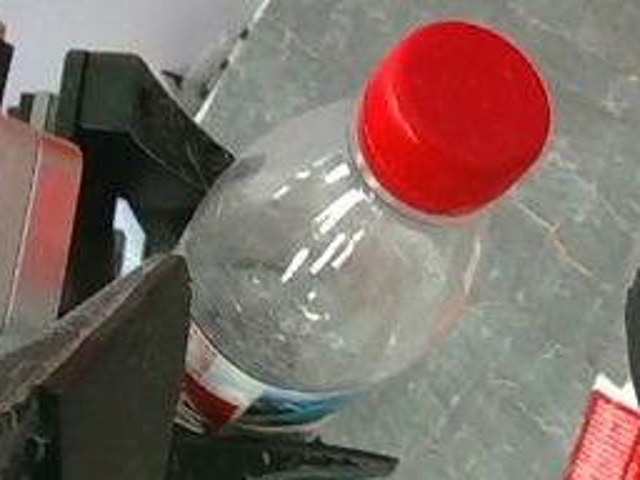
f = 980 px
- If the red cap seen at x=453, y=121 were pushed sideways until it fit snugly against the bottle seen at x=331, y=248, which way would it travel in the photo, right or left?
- left
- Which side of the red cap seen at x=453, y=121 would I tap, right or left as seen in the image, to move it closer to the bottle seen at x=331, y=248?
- right
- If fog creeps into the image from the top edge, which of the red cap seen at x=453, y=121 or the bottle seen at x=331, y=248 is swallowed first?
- the red cap
